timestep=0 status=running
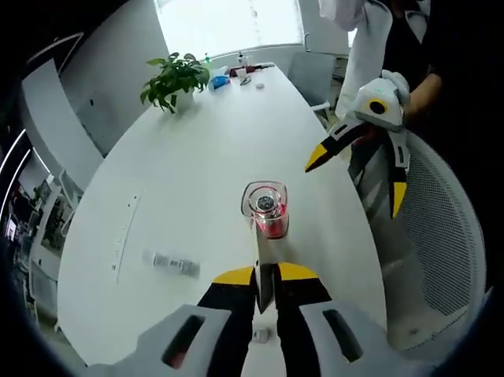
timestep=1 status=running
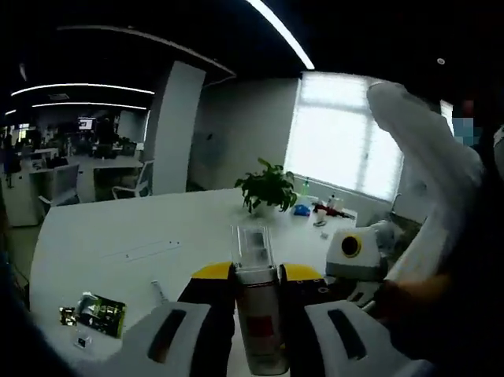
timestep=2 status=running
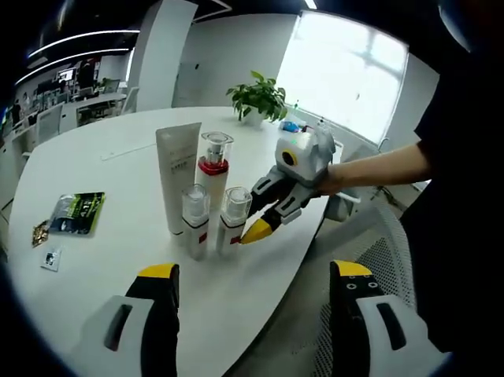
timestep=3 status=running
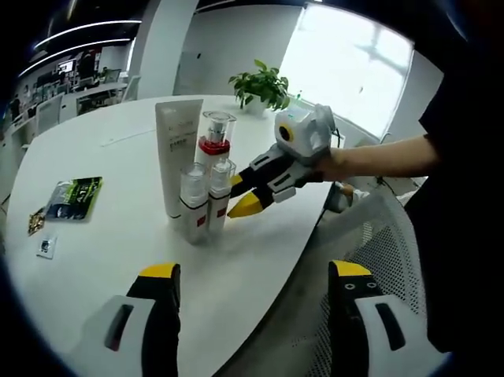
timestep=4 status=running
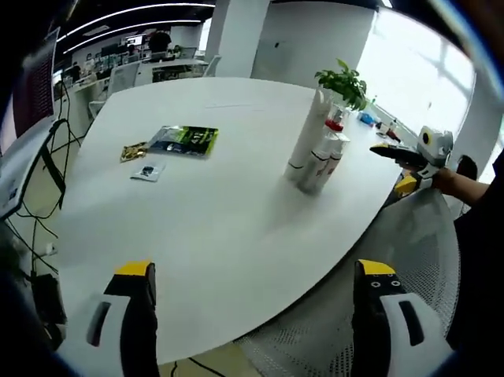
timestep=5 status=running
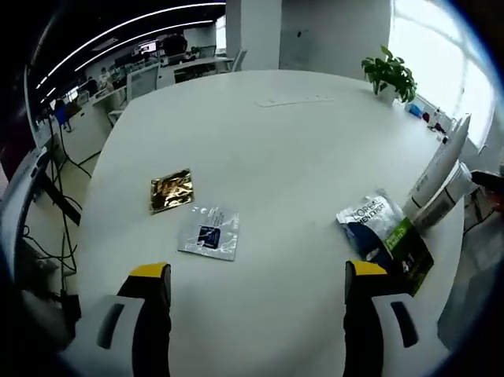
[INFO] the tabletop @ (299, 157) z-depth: 0.253 meters.
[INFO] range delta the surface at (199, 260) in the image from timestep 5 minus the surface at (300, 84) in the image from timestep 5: -0.449 meters.
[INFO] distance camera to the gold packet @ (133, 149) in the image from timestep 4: 0.302 meters.
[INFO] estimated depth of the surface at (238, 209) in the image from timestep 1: 1.137 meters.
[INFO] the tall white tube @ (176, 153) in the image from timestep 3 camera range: 0.163 meters.
